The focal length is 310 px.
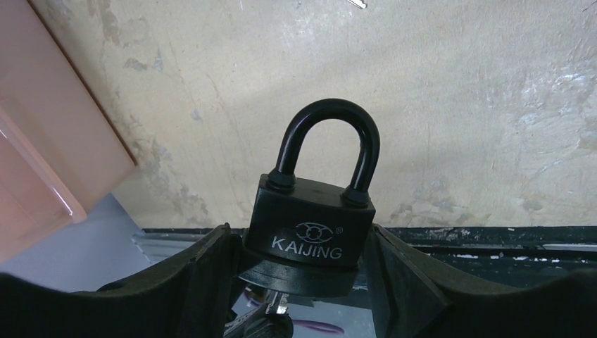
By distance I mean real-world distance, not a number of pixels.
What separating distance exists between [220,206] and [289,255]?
1.134 feet

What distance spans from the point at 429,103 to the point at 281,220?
6.99 inches

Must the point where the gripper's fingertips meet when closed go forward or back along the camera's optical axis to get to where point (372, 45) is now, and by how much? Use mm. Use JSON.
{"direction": "forward", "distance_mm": 91}

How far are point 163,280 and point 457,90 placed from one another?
23.5 centimetres

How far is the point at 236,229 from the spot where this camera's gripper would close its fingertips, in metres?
0.344

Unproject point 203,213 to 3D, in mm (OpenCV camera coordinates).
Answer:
(-161, 65, 487)

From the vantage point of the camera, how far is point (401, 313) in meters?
0.093

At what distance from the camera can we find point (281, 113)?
31.3 centimetres

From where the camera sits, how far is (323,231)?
0.423ft

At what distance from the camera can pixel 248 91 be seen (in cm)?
31.5

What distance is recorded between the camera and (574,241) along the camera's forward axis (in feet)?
0.845

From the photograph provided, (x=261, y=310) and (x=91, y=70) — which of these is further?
(x=91, y=70)

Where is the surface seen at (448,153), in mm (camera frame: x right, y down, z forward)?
(124, -17, 262)

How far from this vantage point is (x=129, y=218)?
65.5 centimetres

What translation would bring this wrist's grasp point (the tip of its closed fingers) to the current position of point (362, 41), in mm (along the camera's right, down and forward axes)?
(48, -130, 92)

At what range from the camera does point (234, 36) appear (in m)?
0.286

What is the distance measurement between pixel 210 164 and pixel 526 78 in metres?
0.346

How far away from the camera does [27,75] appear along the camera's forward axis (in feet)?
1.173

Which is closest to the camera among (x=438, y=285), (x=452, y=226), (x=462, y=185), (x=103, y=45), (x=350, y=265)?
(x=438, y=285)

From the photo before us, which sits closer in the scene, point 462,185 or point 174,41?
point 462,185

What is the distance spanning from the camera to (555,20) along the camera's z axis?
0.186 meters

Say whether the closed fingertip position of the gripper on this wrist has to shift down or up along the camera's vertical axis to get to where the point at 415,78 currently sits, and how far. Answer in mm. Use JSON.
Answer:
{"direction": "up", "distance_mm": 100}

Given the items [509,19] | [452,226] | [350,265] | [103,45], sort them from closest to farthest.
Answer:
[350,265] → [509,19] → [452,226] → [103,45]

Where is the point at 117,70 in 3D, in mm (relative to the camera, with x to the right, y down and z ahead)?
(-236, -129, 382)

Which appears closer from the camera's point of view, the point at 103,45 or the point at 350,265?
the point at 350,265

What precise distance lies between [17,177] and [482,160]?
493 millimetres

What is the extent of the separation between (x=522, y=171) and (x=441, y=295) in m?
0.231
